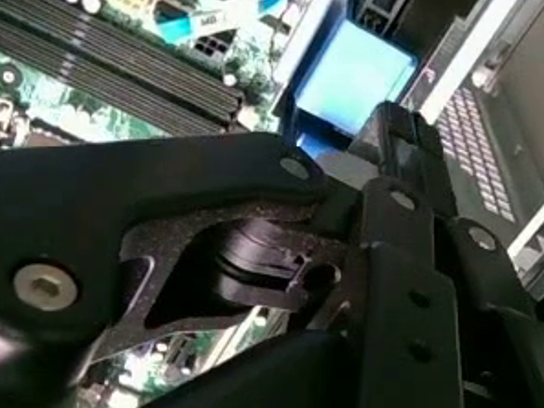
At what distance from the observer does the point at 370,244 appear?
4.03 inches

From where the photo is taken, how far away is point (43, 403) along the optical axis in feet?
0.245

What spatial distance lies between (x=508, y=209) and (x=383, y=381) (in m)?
0.163

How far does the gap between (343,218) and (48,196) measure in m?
0.049

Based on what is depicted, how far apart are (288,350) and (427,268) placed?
0.083 feet

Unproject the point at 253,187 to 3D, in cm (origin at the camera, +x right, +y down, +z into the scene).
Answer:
(-0.2, -0.2, 10.5)

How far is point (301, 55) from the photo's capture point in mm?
191

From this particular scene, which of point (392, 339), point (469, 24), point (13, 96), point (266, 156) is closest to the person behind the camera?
point (392, 339)

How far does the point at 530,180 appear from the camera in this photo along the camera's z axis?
24.1 cm

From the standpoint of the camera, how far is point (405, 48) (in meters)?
0.180

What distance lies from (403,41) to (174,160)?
0.318 feet

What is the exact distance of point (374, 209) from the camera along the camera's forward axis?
11.5cm

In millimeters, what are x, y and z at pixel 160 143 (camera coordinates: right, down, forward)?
(-15, -9, 104)

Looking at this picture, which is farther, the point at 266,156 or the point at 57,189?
the point at 266,156

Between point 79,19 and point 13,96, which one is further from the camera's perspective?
point 13,96

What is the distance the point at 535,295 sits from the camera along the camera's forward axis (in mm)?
193

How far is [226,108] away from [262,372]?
265mm

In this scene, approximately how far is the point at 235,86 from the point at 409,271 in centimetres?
24.9

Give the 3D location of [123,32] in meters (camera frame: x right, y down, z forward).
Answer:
(-0.064, -0.075, 0.324)

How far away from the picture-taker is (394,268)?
0.096 meters

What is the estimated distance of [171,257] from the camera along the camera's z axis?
3.98 inches

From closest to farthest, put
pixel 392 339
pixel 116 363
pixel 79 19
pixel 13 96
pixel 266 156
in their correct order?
pixel 392 339, pixel 266 156, pixel 79 19, pixel 13 96, pixel 116 363

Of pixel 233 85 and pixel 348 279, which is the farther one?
pixel 233 85
